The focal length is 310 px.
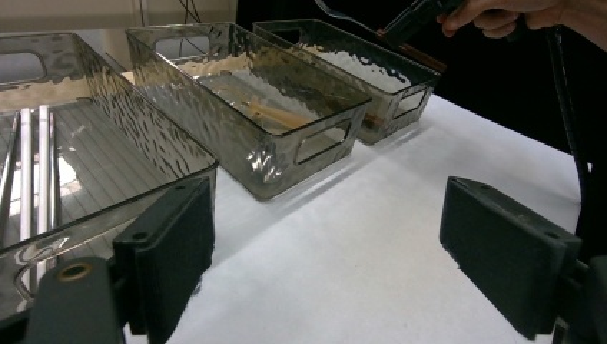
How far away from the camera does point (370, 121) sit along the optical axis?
1.286 feet

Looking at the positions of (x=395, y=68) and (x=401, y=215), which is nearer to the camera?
(x=401, y=215)

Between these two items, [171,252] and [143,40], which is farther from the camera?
[143,40]

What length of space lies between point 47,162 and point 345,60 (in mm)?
457

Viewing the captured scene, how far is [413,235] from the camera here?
29.8 centimetres

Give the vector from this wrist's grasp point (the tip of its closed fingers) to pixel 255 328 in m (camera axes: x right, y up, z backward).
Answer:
(-0.041, -0.098, -0.092)

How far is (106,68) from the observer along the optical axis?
0.29 metres

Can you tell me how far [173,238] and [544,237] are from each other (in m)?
0.08

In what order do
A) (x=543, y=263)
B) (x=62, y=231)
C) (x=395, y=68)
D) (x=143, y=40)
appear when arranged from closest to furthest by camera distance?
(x=543, y=263) < (x=62, y=231) < (x=143, y=40) < (x=395, y=68)

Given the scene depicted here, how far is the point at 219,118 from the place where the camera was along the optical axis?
28.7 centimetres

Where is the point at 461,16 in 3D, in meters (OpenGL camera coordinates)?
(0.173, 0.168, -0.333)

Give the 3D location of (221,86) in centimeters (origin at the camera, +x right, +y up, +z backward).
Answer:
(-11.9, 12.5, -45.7)

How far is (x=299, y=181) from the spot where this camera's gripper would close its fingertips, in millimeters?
213

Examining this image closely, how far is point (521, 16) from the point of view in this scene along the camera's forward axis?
332mm

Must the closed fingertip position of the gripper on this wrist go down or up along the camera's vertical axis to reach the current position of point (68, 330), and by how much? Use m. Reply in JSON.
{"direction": "down", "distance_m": 0.018}

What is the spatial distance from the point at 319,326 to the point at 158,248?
7.11 inches

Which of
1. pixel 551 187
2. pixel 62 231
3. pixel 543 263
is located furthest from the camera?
pixel 551 187

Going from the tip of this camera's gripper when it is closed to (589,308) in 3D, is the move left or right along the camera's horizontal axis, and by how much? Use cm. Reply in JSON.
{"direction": "right", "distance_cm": 4.3}

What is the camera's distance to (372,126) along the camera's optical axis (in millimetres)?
394

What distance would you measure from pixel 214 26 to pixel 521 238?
0.46m

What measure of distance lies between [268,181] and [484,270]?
21.1 centimetres

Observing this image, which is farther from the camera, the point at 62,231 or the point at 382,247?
the point at 382,247

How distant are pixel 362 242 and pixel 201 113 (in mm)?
199

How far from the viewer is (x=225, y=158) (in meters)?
0.31

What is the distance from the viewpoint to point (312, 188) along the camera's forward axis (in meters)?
0.32

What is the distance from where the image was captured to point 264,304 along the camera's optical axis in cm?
21.8

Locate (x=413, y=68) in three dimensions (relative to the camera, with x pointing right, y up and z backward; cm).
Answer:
(17.2, 16.0, -47.9)
